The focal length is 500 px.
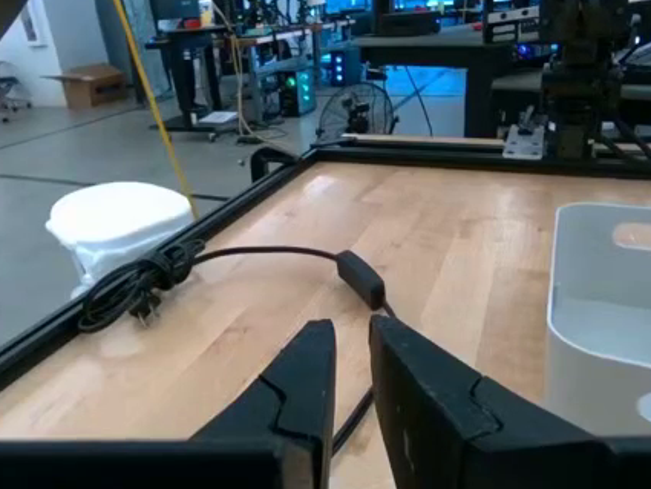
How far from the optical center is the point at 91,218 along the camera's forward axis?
124.2 cm

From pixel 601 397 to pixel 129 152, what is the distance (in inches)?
158.49

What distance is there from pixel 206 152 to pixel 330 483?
3.689 m

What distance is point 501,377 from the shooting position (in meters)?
0.335

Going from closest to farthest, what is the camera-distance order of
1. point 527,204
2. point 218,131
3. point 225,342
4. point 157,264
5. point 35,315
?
point 225,342
point 157,264
point 527,204
point 35,315
point 218,131

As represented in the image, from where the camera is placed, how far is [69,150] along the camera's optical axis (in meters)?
3.965

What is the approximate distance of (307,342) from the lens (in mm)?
90

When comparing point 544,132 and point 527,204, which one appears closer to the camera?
point 527,204

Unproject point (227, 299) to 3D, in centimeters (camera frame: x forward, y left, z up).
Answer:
(43.7, 8.8, -4.9)

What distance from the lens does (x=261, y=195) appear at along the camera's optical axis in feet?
2.140

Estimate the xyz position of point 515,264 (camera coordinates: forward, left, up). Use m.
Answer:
(0.470, -0.176, -0.018)

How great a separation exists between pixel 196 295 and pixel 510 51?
878 millimetres

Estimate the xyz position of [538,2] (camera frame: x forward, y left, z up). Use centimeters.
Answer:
(50.6, -21.4, 24.4)

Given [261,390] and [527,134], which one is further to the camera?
[527,134]

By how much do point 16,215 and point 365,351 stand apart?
3089mm

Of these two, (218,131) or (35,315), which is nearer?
(35,315)

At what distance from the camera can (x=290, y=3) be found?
4.334 m

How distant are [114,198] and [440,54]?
36.64 inches

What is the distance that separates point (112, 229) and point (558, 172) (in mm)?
968

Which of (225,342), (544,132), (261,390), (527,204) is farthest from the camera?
(544,132)

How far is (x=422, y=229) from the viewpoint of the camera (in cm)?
55.1

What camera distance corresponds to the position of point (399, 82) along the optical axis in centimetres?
356.1

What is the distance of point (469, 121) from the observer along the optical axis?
1113 mm
